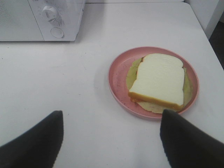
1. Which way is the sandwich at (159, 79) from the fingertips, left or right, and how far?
Right: 108 mm
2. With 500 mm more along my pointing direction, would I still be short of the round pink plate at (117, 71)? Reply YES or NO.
NO
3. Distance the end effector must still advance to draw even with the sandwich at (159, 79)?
Approximately 248 mm
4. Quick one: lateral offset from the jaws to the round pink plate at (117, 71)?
Right: 21 mm
